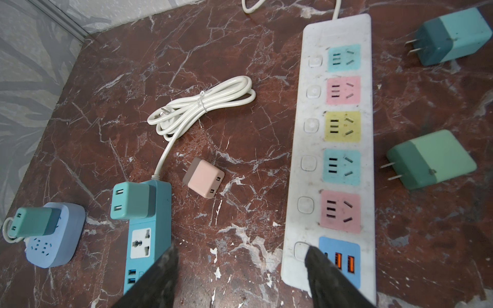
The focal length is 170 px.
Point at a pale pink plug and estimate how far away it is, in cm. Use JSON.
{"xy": [204, 176], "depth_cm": 23.8}
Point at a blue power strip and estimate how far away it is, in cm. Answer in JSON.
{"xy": [149, 230], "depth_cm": 24.0}
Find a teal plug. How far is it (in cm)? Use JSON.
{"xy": [35, 221], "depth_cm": 28.4}
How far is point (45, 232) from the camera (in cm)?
29.4
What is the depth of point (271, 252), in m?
0.21
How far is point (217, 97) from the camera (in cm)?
26.8
